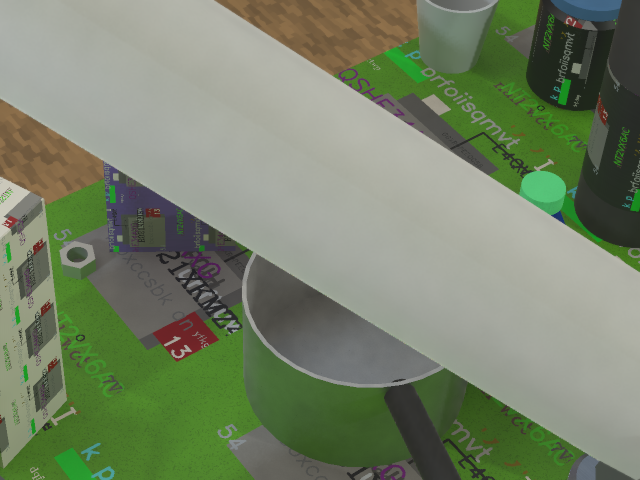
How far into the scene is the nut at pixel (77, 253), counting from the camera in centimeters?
122.0
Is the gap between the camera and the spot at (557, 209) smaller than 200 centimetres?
yes
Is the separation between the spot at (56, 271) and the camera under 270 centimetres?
yes
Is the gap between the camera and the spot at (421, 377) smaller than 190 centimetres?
yes
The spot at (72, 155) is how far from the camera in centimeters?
256.9
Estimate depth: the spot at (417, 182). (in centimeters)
52.7
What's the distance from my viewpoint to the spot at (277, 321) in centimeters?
118.5
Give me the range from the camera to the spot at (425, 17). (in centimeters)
135.9
